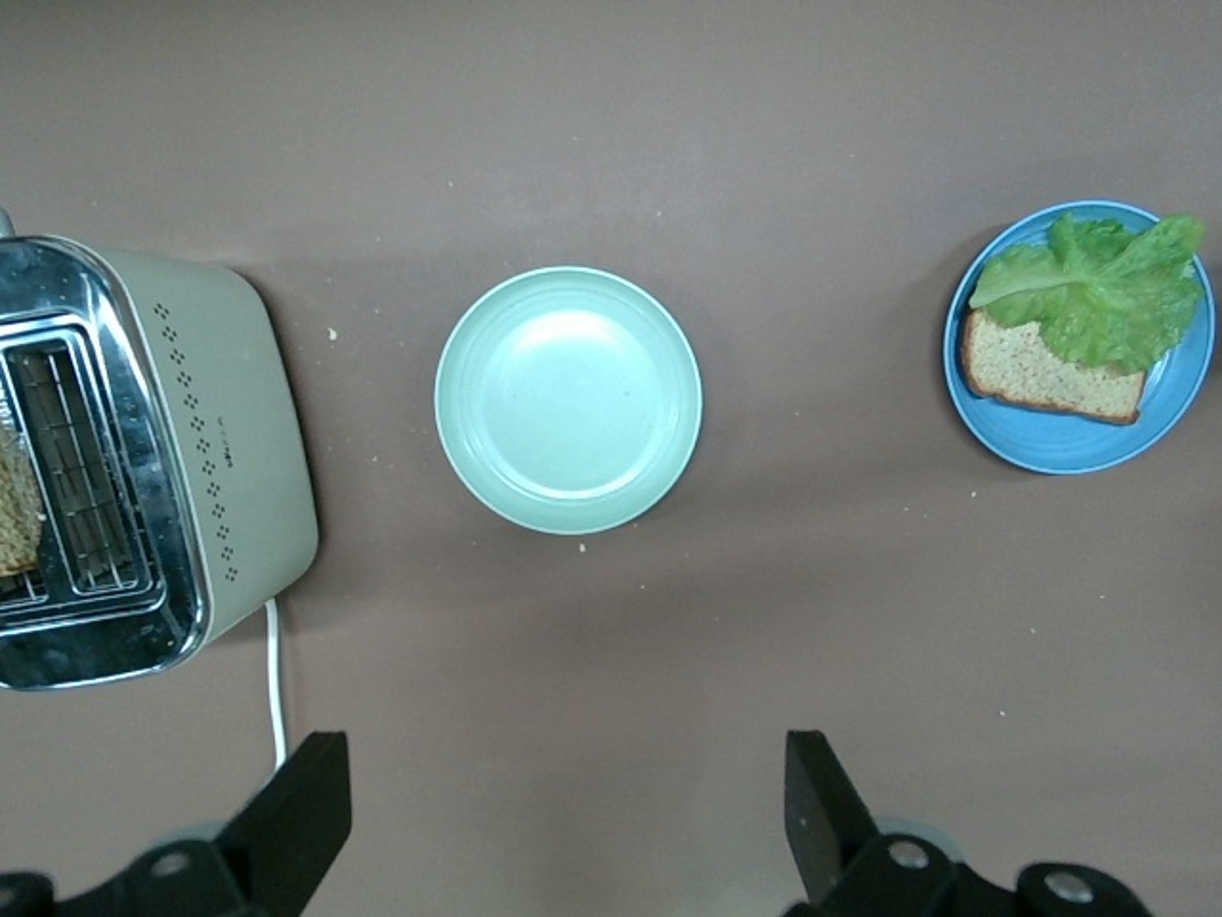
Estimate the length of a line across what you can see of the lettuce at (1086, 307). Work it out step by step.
True span ≈ 10.3 cm
Edge pixels: (1085, 366), (1089, 221)
Span in the image = √((1089 − 1085)² + (366 − 221)²) = 145 px
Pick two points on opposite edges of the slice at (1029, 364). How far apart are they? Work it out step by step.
True span ≈ 14.1 cm
Edge pixels: (961, 349), (1143, 390)
Span in the image = √((1143 − 961)² + (390 − 349)²) = 187 px
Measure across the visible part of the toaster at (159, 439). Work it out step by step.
True span ≈ 24.3 cm
Edge pixels: (159, 256), (159, 669)
Span in the image = 669 − 256 = 413 px
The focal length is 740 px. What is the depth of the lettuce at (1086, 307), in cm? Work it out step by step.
Depth = focal length × true span ÷ span in the image = 740 × 10.3 ÷ 145 = 52.6 cm
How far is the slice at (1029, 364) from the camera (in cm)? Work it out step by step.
Depth = focal length × true span ÷ span in the image = 740 × 14.1 ÷ 187 = 55.8 cm
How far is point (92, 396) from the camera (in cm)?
39.0
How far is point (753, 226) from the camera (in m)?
0.547
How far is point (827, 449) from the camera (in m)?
0.576
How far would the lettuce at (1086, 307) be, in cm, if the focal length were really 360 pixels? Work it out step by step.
Depth = focal length × true span ÷ span in the image = 360 × 10.3 ÷ 145 = 25.6 cm
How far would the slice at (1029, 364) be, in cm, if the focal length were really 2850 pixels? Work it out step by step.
Depth = focal length × true span ÷ span in the image = 2850 × 14.1 ÷ 187 = 214.9 cm
